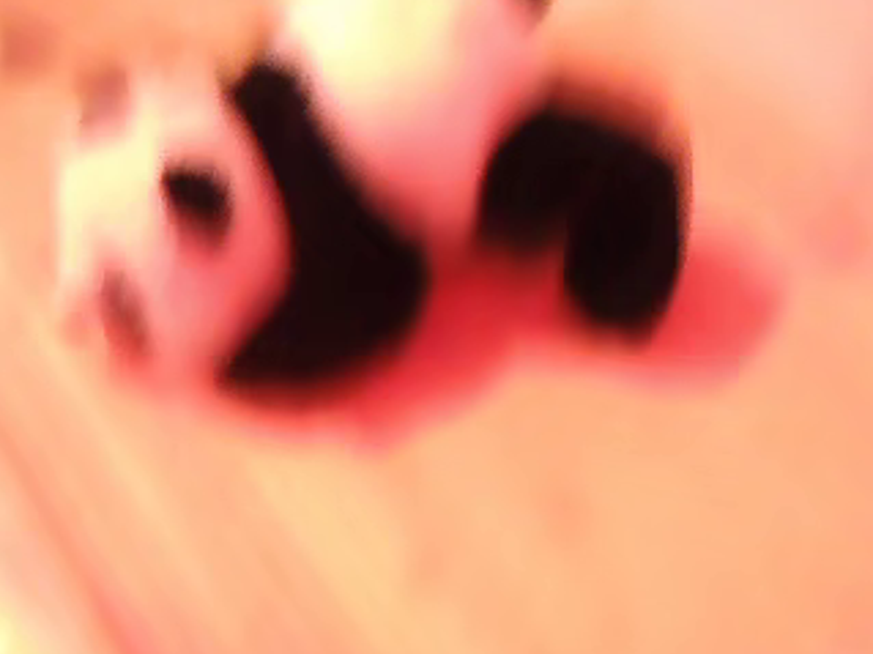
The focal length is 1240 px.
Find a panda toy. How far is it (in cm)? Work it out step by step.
Location: (264, 220)
Edges: (58, 177), (607, 108)
Span in the image = sqrt((607 - 58)**2 + (177 - 108)**2) = 553 px
Real span ~ 14.7 cm
Distance from the camera = focal length * real span / span in the image = 1240 * 14.7 / 553 = 33.0 cm
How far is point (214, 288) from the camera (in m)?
0.333
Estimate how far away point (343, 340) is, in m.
0.349
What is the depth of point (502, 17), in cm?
33.4
